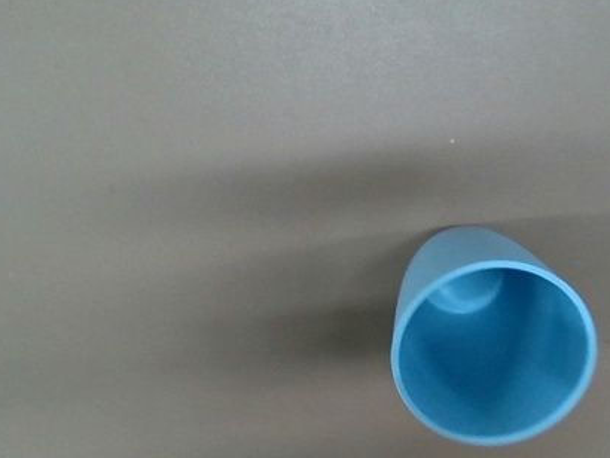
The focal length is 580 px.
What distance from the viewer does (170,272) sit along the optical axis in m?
0.325

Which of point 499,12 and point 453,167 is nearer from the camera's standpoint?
point 499,12

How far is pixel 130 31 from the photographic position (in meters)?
0.290

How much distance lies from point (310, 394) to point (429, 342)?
0.085 m

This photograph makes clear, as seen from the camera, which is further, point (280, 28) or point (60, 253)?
point (60, 253)

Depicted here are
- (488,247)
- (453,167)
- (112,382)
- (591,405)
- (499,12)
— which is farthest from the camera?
(112,382)

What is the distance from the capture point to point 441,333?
0.301 m

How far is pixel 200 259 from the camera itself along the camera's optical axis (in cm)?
32.0

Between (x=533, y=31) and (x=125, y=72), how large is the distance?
0.647ft

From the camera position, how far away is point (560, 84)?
0.272 meters

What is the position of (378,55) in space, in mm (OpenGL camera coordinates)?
(36, 83, -279)

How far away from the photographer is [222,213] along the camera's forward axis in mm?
311

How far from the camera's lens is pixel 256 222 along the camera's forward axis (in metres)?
0.310

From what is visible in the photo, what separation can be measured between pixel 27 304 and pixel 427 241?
0.226 meters

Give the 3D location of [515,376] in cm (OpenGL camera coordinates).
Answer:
(9.8, -6.9, -25.8)

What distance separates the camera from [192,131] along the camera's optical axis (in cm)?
30.1

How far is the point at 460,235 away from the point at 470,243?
21mm

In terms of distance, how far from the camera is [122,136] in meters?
0.306

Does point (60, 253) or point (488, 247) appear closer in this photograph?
point (488, 247)

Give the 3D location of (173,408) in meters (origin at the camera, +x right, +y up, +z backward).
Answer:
(-0.078, -0.108, -0.350)

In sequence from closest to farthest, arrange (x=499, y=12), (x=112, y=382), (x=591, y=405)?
(x=499, y=12), (x=591, y=405), (x=112, y=382)

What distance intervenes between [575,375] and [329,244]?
14.1cm

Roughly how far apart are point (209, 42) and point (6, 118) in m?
0.111
